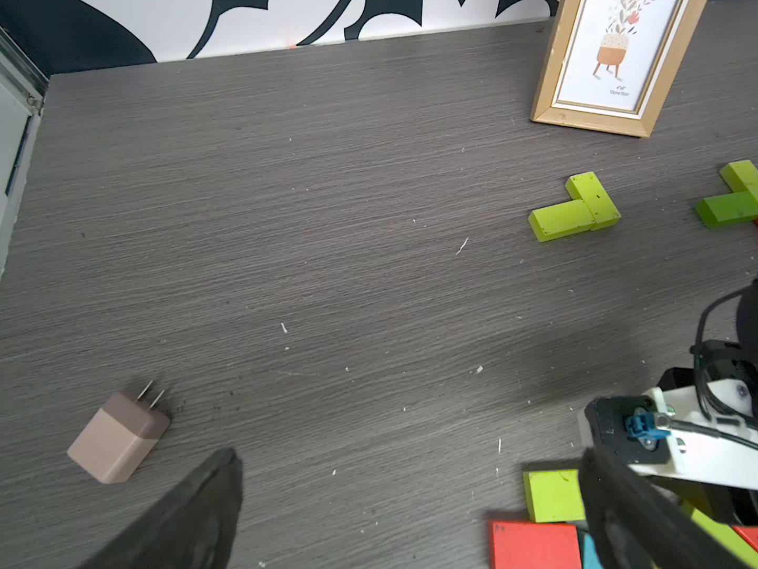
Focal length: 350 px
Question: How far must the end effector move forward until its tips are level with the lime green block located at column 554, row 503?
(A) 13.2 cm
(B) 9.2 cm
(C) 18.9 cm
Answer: B

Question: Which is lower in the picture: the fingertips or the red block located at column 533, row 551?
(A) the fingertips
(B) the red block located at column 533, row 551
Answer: B

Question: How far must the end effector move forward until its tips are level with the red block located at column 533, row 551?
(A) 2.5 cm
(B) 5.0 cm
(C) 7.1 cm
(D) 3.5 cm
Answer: C

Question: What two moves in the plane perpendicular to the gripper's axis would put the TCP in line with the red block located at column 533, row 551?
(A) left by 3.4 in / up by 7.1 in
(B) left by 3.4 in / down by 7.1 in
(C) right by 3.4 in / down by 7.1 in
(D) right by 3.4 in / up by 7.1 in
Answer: C

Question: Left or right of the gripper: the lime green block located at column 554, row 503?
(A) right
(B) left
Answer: A

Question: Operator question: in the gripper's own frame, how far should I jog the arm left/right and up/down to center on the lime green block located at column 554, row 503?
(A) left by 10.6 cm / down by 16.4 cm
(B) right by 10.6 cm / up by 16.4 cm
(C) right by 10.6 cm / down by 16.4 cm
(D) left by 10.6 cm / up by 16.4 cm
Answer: C

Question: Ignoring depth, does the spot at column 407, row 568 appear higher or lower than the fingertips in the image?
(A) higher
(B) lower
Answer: B

